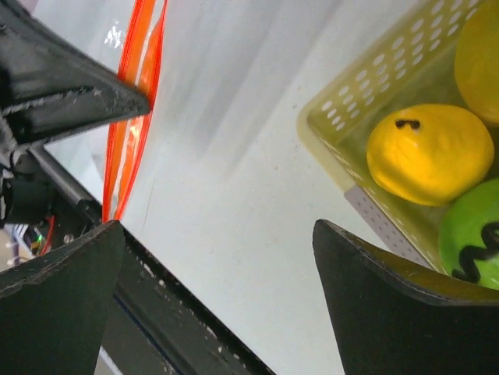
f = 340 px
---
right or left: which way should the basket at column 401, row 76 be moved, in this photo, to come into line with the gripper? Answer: left
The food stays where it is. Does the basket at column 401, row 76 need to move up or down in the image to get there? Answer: down
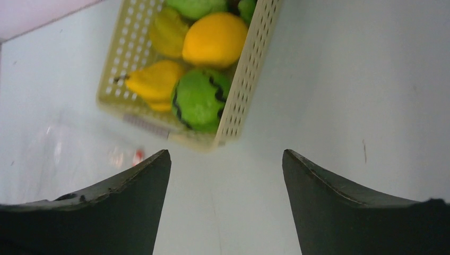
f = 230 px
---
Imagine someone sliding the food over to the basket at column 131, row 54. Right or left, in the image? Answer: left
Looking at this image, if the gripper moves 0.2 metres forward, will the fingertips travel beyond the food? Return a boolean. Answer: true
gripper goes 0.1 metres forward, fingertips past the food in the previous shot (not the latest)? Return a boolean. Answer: true
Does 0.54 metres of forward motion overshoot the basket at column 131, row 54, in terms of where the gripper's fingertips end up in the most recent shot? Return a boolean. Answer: true
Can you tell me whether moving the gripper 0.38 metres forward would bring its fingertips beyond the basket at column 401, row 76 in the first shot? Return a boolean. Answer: true
